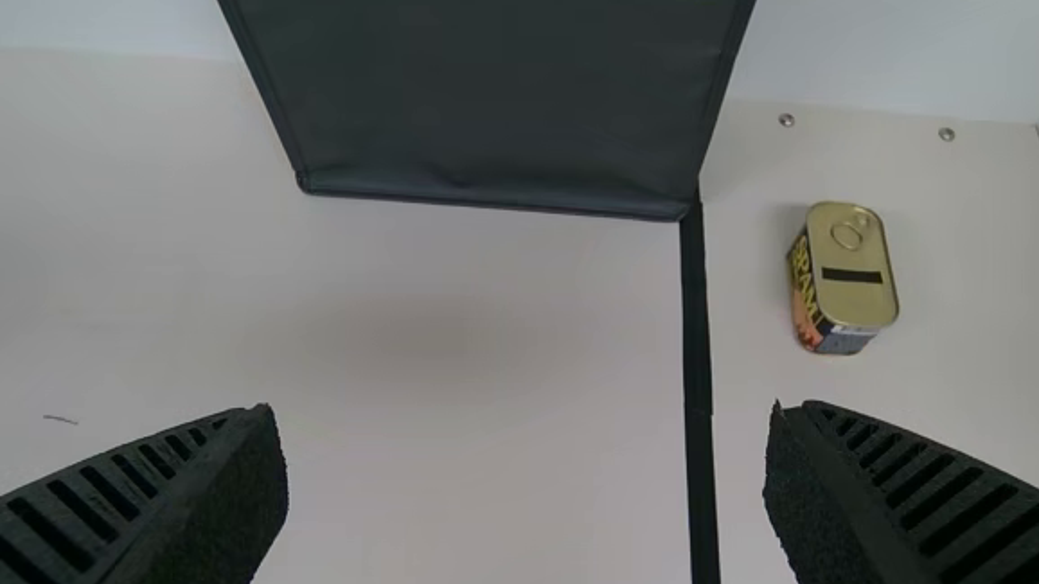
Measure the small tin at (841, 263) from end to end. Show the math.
Actual size: about 10.7 cm
Edges: (837, 203), (848, 353)
Size in pixels = sqrt((848 - 837)^2 + (353 - 203)^2) = 150 px
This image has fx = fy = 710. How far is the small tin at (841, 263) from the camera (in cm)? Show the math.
Depth = focal length * actual size / size in pixels = 710 * 10.7 / 150 = 50.6 cm
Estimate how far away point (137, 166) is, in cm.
52.5
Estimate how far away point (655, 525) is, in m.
0.44
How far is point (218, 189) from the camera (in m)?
0.52
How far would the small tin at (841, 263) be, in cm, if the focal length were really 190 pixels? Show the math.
Depth = focal length * actual size / size in pixels = 190 * 10.7 / 150 = 13.6 cm
